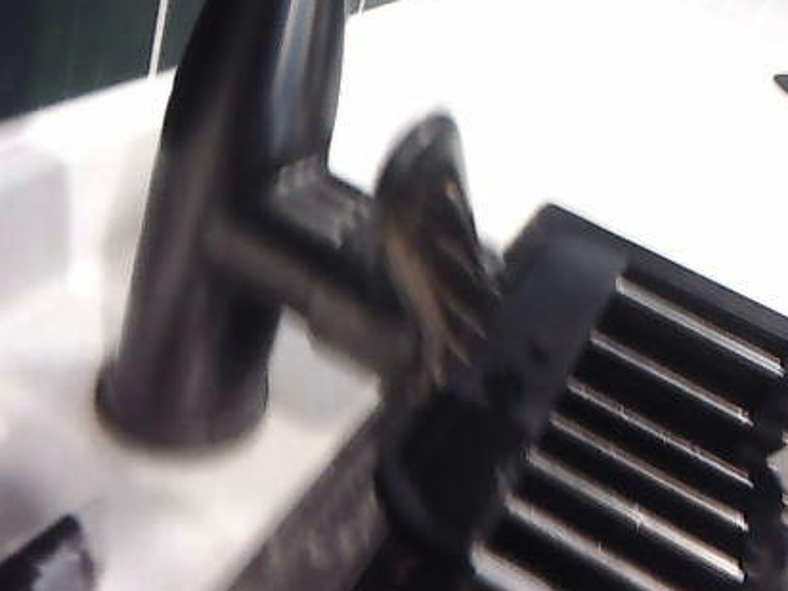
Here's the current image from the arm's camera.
Input: The slatted rack @ column 697, row 471 — depth? Use centimeters.
Output: 41.5
Input: How far sideways must you move the gripper to be aligned with the slatted rack @ column 697, row 471? Use centimeters.
Output: right by 9.9
